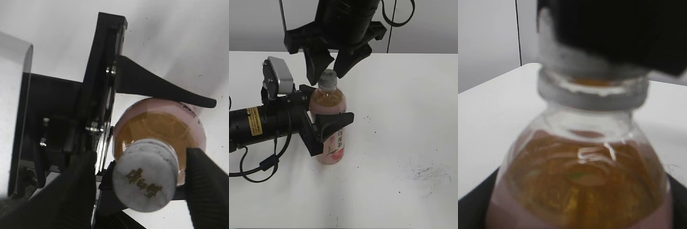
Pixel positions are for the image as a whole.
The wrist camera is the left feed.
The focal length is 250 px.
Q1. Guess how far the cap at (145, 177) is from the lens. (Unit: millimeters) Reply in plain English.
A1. The cap at (145, 177) sits 106 mm from the camera.

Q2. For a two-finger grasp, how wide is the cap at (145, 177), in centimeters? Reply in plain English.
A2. The cap at (145, 177) measures 2.7 cm across.

